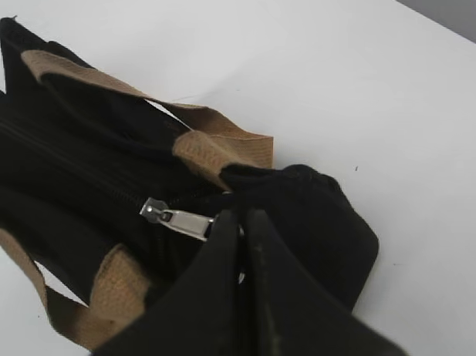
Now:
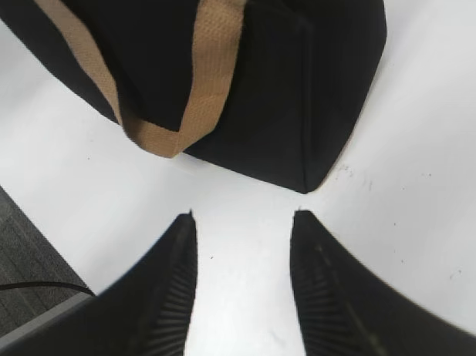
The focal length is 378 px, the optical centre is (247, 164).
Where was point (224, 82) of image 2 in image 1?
hidden
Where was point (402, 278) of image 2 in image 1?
out of view
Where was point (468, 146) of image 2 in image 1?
out of view
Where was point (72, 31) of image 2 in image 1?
out of view
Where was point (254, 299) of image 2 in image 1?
out of view
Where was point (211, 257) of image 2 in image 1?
out of view
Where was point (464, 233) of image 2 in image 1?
out of view
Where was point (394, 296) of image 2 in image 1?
on the gripper
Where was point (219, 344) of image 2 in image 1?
out of view
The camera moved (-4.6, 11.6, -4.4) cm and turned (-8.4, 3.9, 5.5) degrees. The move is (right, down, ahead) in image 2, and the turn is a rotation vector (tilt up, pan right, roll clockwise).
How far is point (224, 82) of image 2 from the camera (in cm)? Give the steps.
Same point in image 1: hidden, so can't triangulate
Depth ≈ 23.3 cm
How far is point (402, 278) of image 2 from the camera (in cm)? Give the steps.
Same point in image 1: out of view, so can't triangulate
Depth ≈ 29.7 cm
